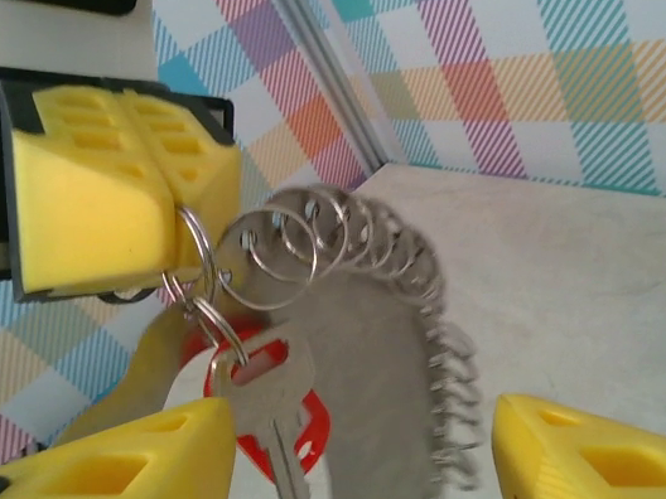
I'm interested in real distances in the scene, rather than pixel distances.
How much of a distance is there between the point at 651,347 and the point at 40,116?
0.445 meters

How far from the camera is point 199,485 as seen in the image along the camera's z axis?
0.260ft

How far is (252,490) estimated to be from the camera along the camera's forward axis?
0.486 meters

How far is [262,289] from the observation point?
0.124 meters

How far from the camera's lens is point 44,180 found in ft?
0.323

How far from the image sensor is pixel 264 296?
0.408 ft

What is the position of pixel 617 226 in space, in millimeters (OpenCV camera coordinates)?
(302, -25, 511)

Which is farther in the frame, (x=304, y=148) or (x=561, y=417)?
(x=304, y=148)

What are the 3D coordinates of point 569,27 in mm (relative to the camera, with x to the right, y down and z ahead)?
(241, -227, 486)

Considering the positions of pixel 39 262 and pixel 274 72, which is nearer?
pixel 39 262

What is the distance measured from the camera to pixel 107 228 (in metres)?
0.098

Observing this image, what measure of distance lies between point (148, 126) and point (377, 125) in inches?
31.50

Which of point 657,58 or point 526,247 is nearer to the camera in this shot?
point 657,58

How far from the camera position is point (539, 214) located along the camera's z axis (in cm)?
58.7

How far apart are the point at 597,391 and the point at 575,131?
317mm

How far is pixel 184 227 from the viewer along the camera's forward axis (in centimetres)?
9.8

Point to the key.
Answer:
(273, 391)

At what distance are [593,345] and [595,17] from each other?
1.026 ft
